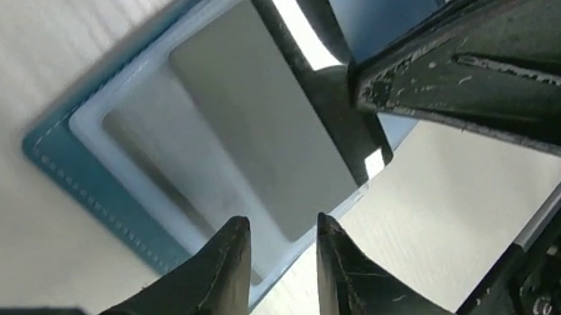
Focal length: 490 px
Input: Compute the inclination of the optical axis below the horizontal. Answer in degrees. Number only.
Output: 51
